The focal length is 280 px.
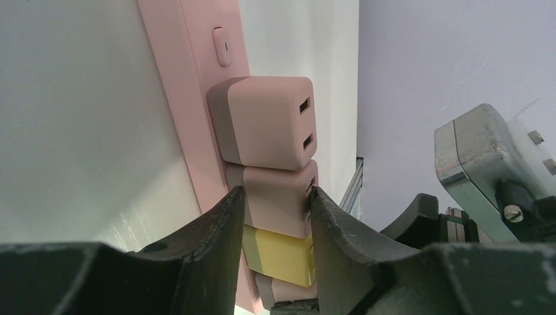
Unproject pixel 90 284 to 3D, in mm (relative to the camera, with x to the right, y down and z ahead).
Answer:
(-22, 15, 32)

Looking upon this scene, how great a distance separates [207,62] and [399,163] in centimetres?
61.4

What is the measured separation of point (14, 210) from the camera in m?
0.096

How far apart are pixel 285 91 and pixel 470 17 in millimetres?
533

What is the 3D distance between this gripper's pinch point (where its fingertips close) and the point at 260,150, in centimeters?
2.7

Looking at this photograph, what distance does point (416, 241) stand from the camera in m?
0.155

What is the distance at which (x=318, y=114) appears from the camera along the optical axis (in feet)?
1.193

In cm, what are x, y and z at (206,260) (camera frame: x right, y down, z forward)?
(-1.8, 2.4, 6.8)

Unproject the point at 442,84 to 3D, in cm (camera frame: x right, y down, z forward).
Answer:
(31.7, -14.5, 54.4)

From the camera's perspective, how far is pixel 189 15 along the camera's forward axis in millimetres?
120

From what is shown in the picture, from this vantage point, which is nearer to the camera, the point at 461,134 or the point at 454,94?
the point at 461,134

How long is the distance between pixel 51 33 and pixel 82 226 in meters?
0.075

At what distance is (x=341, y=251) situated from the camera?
7.0 centimetres

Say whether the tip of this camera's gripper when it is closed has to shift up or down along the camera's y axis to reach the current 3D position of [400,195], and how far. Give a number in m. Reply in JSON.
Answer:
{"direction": "down", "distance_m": 0.074}

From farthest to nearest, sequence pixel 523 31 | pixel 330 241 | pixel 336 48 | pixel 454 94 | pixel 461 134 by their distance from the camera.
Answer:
pixel 454 94
pixel 523 31
pixel 336 48
pixel 461 134
pixel 330 241

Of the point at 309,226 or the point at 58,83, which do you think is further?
the point at 309,226

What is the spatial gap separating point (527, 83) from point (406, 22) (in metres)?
0.233

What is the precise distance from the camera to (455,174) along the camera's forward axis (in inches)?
3.90

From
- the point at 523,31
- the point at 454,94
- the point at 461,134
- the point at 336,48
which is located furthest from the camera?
the point at 454,94

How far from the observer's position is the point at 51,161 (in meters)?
0.104

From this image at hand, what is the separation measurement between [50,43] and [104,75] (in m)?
0.021

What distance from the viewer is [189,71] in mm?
128

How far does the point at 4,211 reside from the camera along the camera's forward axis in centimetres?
9.4

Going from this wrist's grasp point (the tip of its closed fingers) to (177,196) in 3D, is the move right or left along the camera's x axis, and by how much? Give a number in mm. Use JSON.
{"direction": "left", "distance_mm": 57}

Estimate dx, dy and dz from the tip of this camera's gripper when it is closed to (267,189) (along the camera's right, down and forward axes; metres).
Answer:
(-0.004, -0.002, -0.006)

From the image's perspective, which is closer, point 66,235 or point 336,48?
point 66,235

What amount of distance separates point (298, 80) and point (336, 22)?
309 mm
